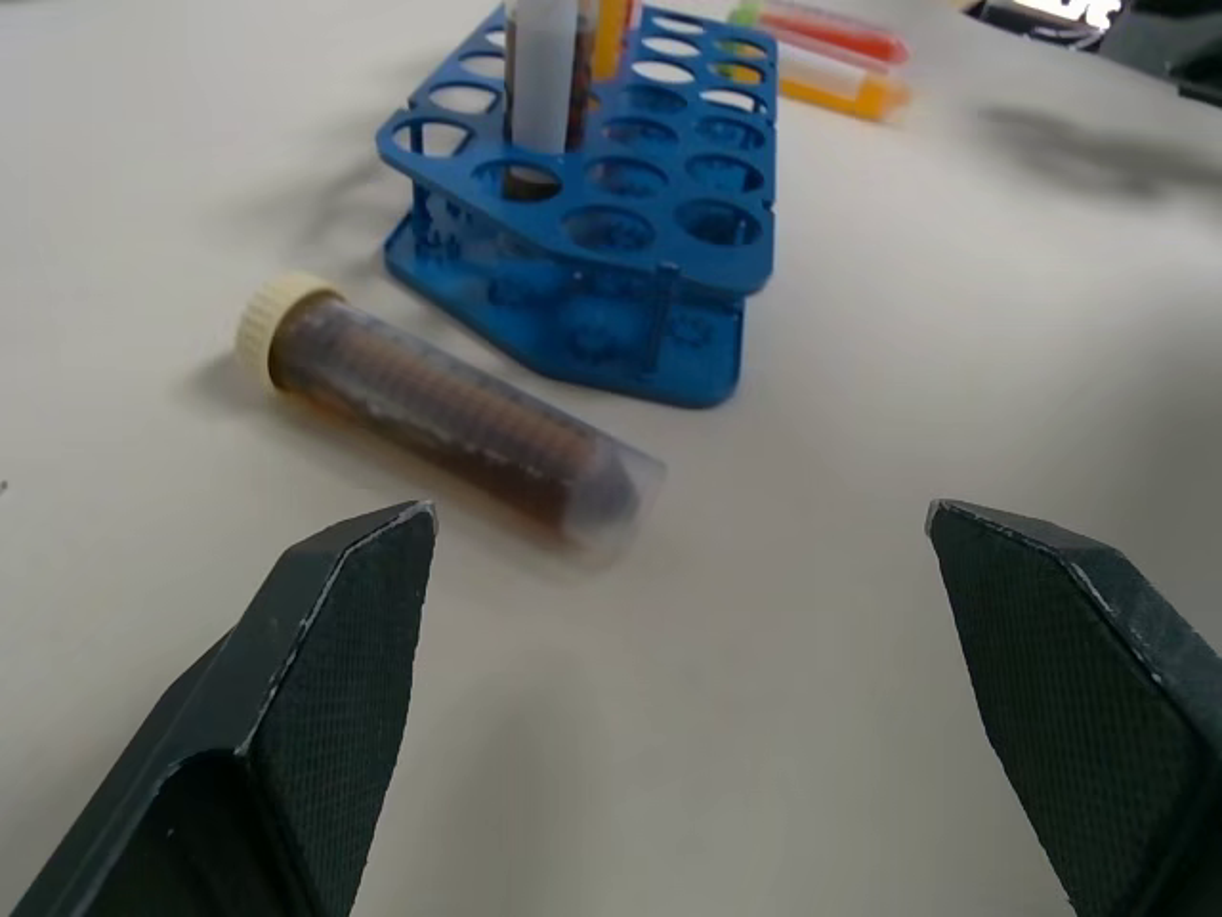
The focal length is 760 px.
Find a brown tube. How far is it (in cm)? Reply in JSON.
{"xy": [447, 402], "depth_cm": 19.5}
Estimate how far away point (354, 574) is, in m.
0.075
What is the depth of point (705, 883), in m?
0.139
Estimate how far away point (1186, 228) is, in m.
0.381
